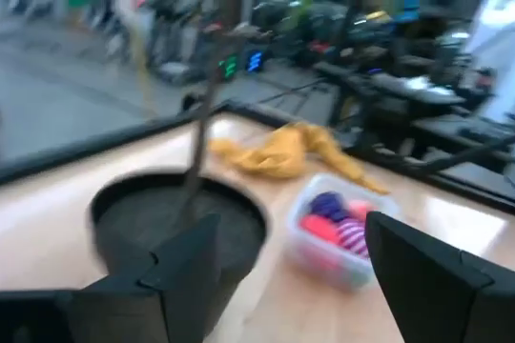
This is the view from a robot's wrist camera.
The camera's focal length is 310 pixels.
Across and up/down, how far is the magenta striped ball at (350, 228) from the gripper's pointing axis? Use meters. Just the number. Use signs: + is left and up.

(-0.081, -0.120)

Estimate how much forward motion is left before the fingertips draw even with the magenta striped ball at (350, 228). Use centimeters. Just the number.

21.1

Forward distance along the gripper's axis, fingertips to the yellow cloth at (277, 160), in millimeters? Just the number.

399

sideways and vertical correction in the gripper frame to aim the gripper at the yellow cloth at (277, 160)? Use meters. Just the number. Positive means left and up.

(-0.001, -0.099)

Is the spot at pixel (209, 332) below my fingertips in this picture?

yes

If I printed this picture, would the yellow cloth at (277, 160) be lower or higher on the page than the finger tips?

higher

